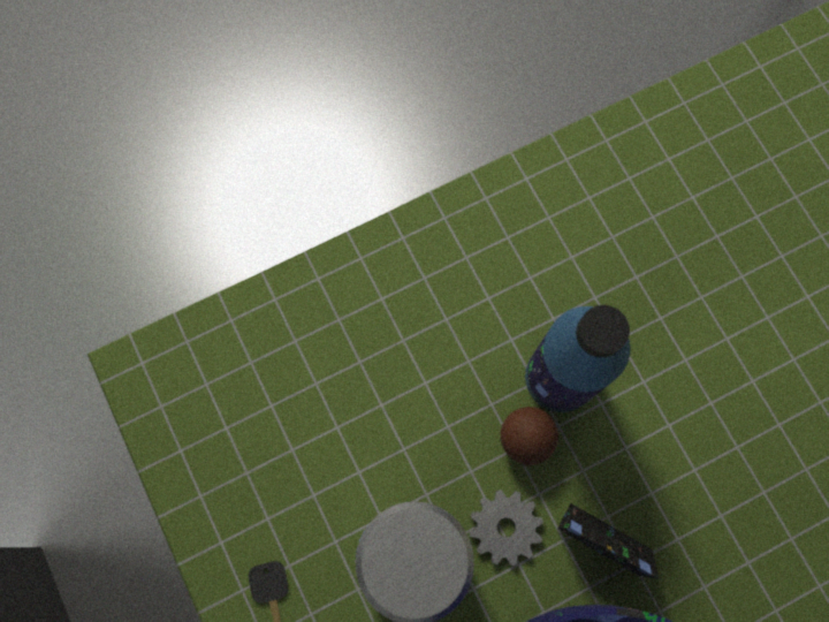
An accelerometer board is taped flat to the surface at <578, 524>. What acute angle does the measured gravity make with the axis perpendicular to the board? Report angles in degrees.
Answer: 67
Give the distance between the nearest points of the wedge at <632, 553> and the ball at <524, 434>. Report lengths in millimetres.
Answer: 39
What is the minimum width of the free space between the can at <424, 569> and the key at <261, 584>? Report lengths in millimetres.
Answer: 57
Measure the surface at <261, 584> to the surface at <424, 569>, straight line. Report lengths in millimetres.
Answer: 159
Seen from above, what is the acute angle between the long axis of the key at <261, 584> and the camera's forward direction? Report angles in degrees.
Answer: 15
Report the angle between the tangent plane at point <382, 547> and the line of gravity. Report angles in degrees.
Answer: 90
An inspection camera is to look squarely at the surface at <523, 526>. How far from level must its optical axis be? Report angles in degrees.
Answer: 90
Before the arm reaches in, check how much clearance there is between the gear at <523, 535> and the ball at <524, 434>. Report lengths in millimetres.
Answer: 21
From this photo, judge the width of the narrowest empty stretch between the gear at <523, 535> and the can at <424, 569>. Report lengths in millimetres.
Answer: 7
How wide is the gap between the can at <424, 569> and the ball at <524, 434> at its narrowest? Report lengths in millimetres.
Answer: 64
